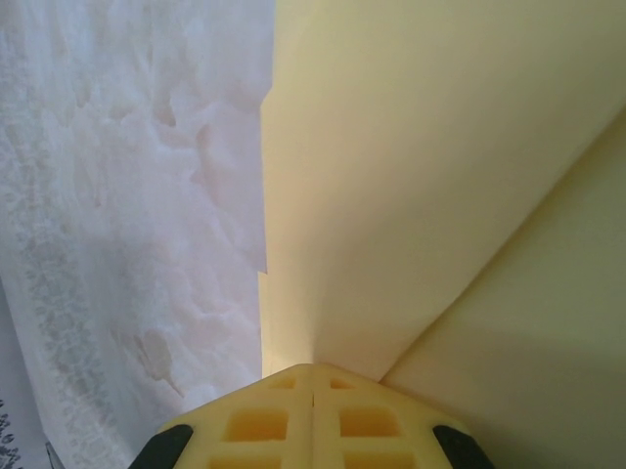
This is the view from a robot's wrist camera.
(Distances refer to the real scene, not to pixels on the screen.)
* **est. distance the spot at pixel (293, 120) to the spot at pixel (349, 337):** 4.9 cm
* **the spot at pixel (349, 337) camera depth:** 8.4 cm
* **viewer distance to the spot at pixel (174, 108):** 11.4 cm
